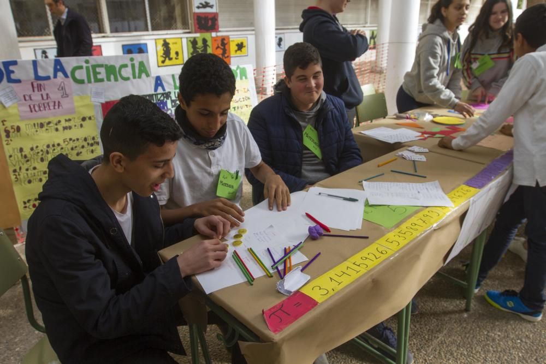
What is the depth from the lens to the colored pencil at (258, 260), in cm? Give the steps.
Opposite edges: (248, 247), (271, 277)
Actual span across the view: about 10.3 cm
Span in the image = sqrt((271 - 248)^2 + (277 - 247)^2) = 38 px
Focal length: about 370 px
Depth = focal length * actual span / span in the image = 370 * 10.3 / 38 = 100.3 cm
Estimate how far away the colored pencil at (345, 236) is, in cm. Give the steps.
Opposite edges: (322, 234), (368, 237)
Actual span across the view: about 14.3 cm
Span in the image = sqrt((368 - 322)^2 + (237 - 234)^2) = 46 px
Depth = focal length * actual span / span in the image = 370 * 14.3 / 46 = 115.0 cm
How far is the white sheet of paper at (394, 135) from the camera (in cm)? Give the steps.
Opposite edges: (360, 132), (420, 135)
Actual span across the view: about 36.6 cm
Span in the image = sqrt((420 - 360)^2 + (135 - 132)^2) = 60 px
Depth = focal length * actual span / span in the image = 370 * 36.6 / 60 = 225.7 cm
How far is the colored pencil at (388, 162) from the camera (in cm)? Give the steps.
Opposite edges: (377, 166), (397, 157)
Actual span across the view: about 10.6 cm
Span in the image = sqrt((397 - 377)^2 + (166 - 157)^2) = 22 px
Depth = focal length * actual span / span in the image = 370 * 10.6 / 22 = 178.3 cm
